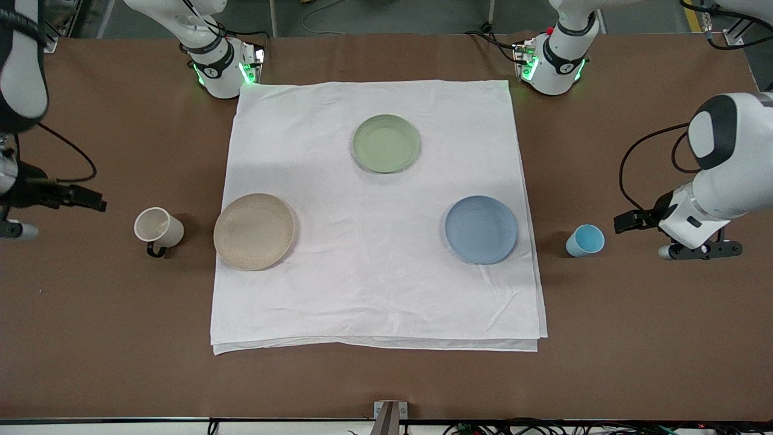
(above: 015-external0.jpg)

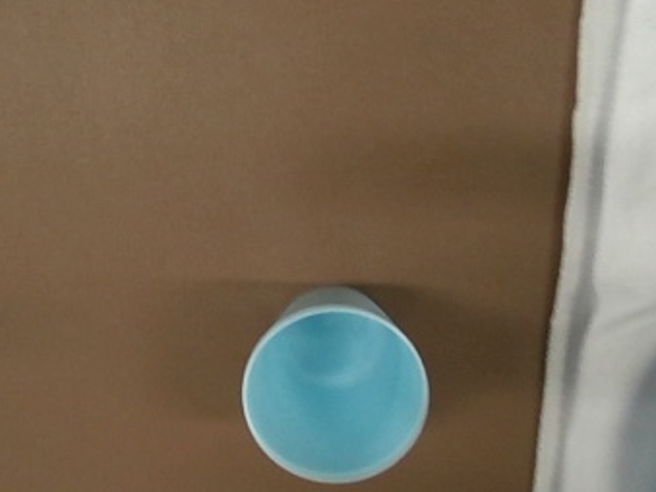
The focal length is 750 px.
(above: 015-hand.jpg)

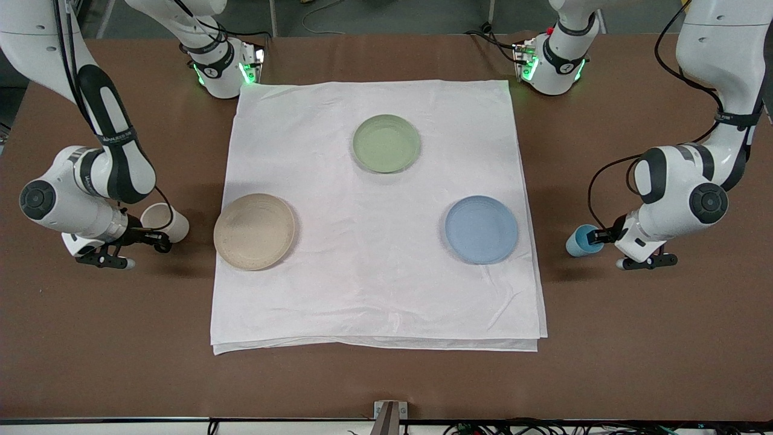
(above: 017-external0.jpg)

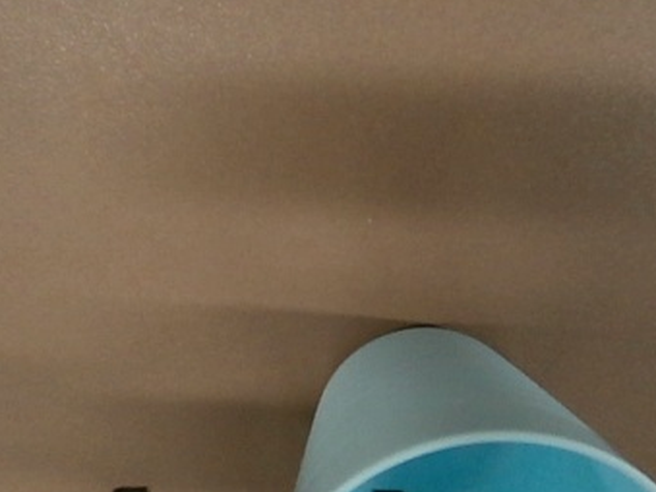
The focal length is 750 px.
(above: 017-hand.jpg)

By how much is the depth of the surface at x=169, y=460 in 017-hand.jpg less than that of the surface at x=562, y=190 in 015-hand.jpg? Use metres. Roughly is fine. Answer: 0.17 m
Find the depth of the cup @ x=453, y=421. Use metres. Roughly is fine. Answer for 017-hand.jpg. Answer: 0.12 m
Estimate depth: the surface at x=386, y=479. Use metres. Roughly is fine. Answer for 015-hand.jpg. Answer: 0.39 m
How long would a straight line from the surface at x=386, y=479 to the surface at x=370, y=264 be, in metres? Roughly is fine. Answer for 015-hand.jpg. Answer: 0.11 m
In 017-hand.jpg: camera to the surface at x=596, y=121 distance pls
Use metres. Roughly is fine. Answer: 0.19 m
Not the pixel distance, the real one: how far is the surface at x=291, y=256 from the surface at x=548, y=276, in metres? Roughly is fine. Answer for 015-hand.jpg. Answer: 0.13 m
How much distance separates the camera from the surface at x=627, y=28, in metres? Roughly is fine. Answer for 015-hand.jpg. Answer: 0.36 m
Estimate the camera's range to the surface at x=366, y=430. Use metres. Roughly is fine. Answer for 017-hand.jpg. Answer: 0.13 m
